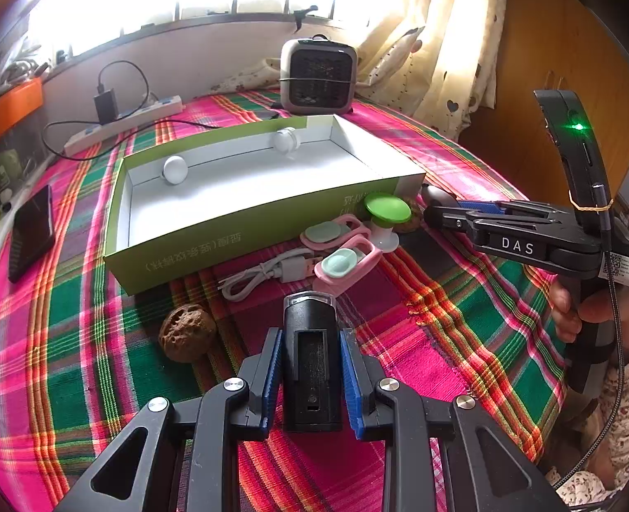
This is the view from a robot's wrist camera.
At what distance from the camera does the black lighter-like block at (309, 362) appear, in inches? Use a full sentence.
The black lighter-like block at (309, 362) is at a depth of 3.9 in.
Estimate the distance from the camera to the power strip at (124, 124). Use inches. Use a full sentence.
From the lens, the power strip at (124, 124) is about 12.6 in away.
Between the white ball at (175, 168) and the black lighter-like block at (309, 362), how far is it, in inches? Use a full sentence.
The white ball at (175, 168) lies at a distance from the black lighter-like block at (309, 362) of about 7.8 in.
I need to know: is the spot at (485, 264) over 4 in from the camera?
Yes.
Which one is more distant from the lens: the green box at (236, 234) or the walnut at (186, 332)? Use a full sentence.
From the camera's viewpoint, the farther of the green box at (236, 234) and the walnut at (186, 332) is the green box.
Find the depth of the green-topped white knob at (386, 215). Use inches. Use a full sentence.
In camera coordinates, the green-topped white knob at (386, 215) has a depth of 6.1 in.
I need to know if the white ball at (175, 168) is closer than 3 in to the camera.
No.
